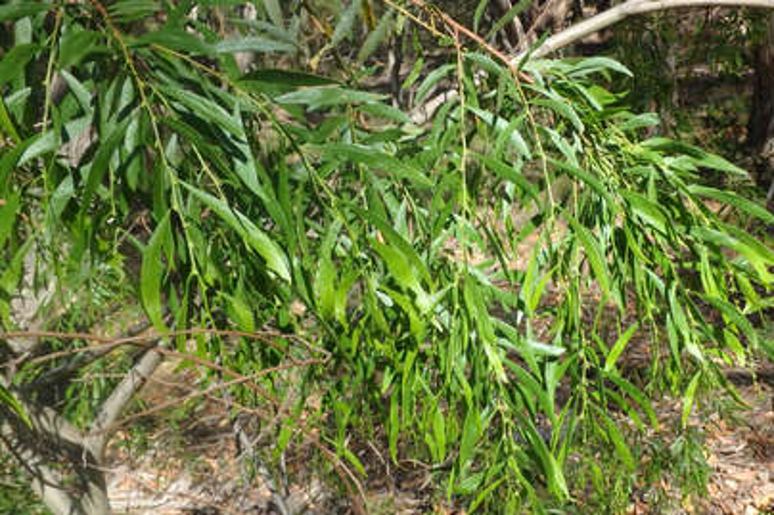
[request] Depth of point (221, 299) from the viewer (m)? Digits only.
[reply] 0.814
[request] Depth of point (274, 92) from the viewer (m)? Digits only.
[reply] 0.762
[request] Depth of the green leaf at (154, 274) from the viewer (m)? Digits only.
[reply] 0.719
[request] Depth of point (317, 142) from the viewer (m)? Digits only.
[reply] 0.798
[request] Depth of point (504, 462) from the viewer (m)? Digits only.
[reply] 0.915
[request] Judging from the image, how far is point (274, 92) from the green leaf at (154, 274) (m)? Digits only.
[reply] 0.224
